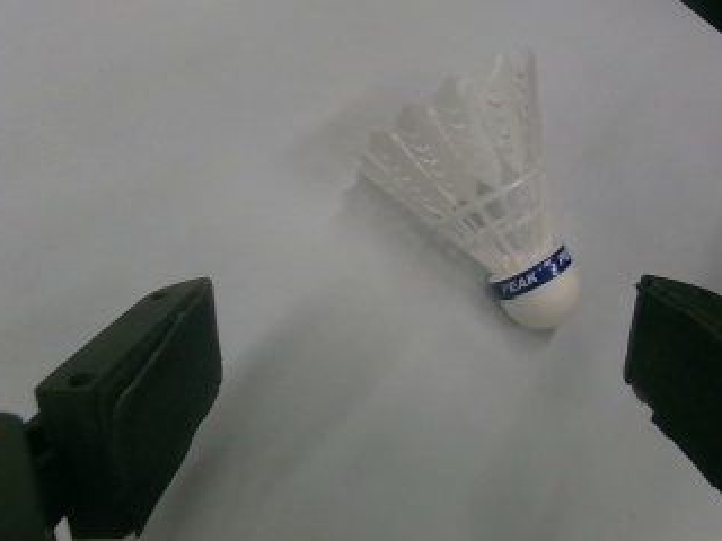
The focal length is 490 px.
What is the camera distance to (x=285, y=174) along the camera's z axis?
163mm

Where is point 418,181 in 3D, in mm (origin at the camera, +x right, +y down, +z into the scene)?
(16, -25, 139)

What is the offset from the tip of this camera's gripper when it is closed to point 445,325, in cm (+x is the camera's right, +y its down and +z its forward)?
(1.4, 1.0, 4.3)

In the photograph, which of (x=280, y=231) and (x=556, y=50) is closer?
(x=280, y=231)

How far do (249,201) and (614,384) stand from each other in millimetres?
137

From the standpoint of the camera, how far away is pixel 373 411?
138mm

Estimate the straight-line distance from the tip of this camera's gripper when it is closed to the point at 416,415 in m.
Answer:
0.045

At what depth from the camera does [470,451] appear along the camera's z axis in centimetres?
14.1

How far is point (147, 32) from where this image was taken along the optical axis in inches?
6.70

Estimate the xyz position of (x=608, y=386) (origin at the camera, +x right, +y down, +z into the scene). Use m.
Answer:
(0.084, 0.040, 0.164)

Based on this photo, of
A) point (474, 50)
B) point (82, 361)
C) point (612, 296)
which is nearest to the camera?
point (82, 361)

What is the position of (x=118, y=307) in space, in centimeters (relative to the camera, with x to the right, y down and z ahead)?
(-6.4, 1.0, 13.1)

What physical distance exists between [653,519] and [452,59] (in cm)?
18.8

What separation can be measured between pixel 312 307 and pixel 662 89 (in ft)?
0.739

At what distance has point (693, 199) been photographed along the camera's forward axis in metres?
0.218

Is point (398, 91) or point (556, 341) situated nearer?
point (556, 341)

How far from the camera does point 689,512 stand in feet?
0.501

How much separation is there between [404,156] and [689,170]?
172 millimetres

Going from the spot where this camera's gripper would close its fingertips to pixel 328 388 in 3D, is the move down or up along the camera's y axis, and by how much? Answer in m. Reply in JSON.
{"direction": "down", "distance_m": 0.026}

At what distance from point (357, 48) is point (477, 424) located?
0.492 ft

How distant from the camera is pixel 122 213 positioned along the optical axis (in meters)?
0.141

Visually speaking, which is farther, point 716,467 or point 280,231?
point 280,231

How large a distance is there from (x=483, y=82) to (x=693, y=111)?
189 mm

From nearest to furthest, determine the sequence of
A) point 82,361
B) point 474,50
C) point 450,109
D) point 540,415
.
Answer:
point 82,361 < point 450,109 < point 540,415 < point 474,50

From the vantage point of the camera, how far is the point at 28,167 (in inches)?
5.48

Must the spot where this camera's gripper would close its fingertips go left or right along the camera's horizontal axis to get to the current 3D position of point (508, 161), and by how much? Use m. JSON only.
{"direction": "right", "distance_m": 0.028}

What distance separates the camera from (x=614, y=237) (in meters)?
0.194
